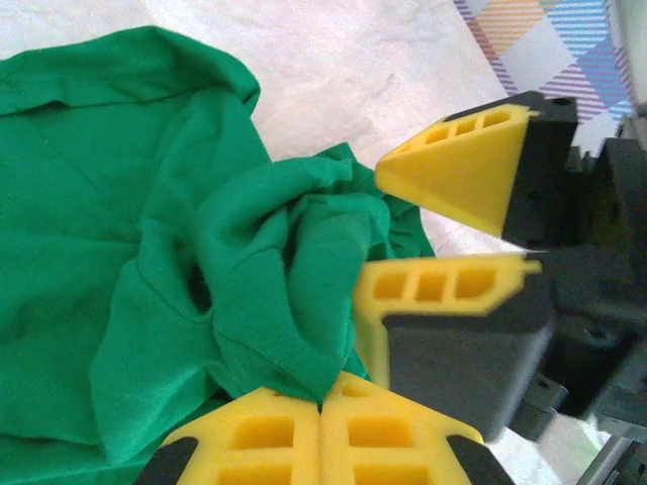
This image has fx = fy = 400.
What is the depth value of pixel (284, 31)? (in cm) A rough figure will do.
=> About 40 cm.
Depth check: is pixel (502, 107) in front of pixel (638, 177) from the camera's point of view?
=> No.
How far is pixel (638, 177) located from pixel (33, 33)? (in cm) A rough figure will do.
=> About 35 cm.
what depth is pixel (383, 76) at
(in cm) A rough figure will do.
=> About 46 cm.
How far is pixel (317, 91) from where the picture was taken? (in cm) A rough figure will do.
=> About 39 cm.
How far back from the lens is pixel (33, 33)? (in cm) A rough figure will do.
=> About 27 cm.
